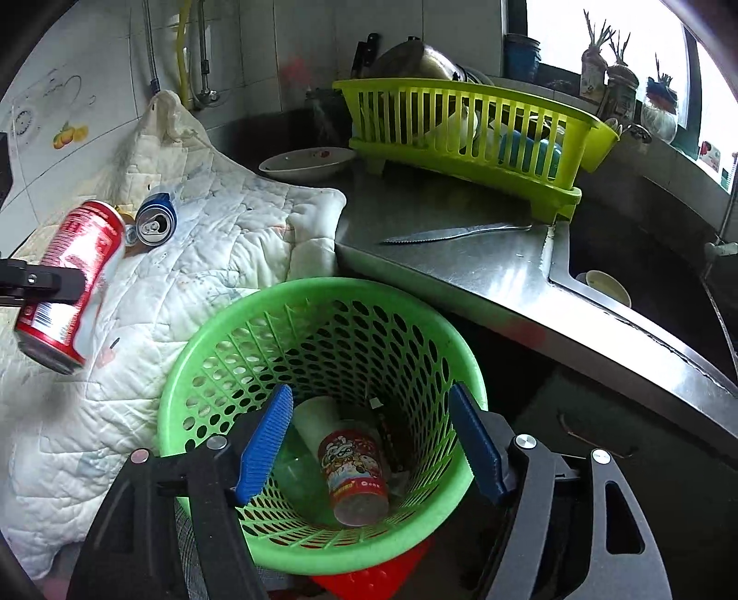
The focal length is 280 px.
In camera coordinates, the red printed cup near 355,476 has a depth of 253 mm.
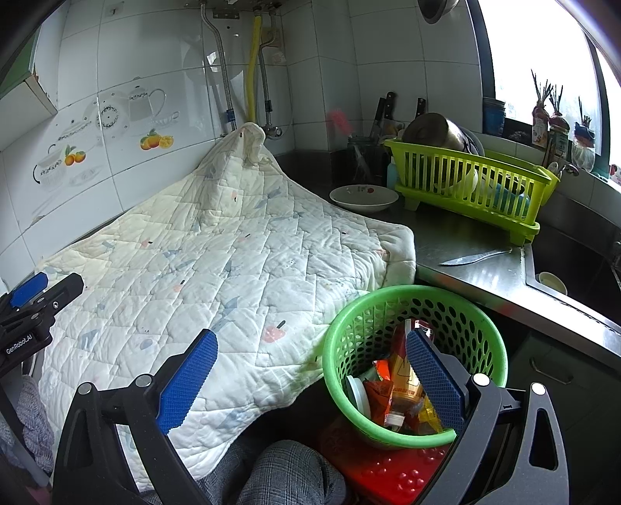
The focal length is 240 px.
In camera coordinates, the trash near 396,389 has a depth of 306 mm.
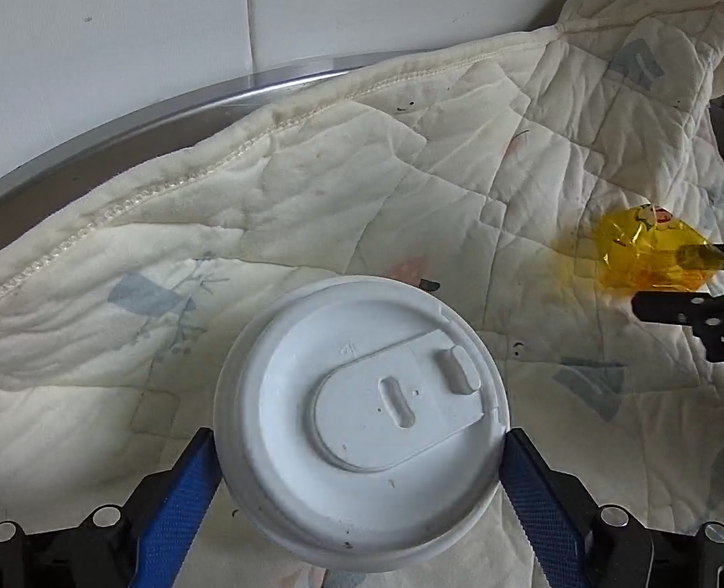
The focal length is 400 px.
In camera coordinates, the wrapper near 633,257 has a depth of 210 mm.
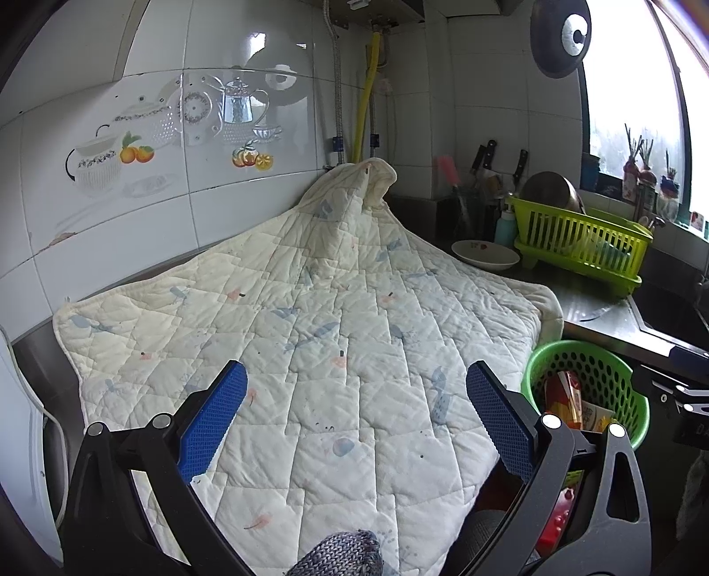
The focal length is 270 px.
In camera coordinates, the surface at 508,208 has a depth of 702 mm.
